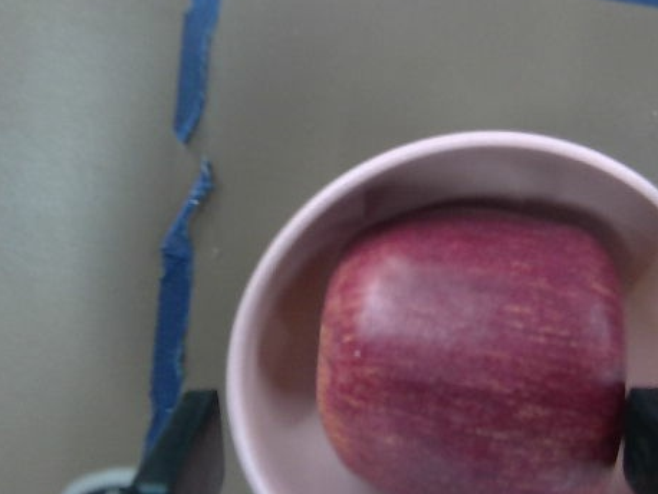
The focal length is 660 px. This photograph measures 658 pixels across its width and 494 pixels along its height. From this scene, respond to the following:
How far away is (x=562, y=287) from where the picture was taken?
150mm

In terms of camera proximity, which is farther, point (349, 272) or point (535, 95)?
point (535, 95)

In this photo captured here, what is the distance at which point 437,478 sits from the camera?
148 millimetres

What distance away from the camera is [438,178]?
0.558 ft

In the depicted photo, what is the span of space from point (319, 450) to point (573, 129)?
0.12m

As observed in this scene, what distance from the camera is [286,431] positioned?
179 millimetres

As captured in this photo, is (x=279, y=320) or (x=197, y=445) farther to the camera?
(x=279, y=320)

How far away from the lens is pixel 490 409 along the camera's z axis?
143mm

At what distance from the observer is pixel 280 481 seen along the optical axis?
0.17 m

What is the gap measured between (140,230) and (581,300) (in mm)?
136

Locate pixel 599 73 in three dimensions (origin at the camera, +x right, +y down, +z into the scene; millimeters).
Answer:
(84, -54, 202)

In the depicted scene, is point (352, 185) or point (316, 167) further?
point (316, 167)

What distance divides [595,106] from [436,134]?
5.0 cm

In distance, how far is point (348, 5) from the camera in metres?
0.20

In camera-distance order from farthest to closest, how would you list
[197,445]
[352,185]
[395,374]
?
[352,185], [395,374], [197,445]

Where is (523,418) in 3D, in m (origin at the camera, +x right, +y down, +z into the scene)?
(0.042, 0.037, 0.142)

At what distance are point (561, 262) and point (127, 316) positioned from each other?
5.40 inches

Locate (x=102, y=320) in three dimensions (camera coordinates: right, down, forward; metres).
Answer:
(-0.073, 0.024, 0.219)

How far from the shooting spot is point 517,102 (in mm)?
204

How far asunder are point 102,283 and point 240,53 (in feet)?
0.28

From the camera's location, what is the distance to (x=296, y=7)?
205 mm

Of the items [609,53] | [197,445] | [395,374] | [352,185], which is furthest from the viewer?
[609,53]

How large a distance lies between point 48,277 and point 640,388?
0.18 meters
